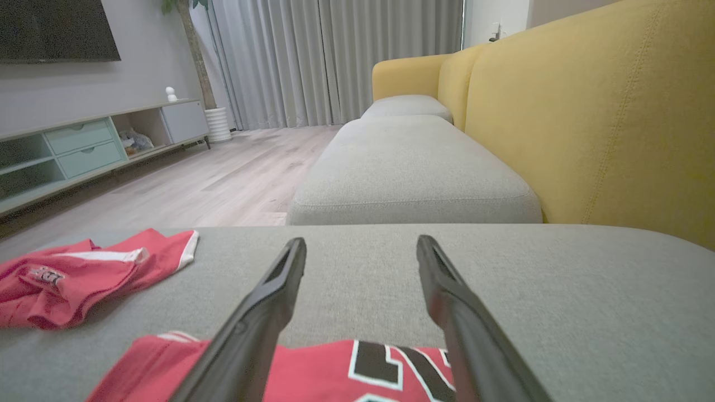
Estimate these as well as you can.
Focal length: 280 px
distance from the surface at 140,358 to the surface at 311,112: 3.80 m
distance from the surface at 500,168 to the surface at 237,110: 3.89 m
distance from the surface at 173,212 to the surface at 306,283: 1.52 m
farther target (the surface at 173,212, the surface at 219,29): The surface at 219,29
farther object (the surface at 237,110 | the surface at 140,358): The surface at 237,110
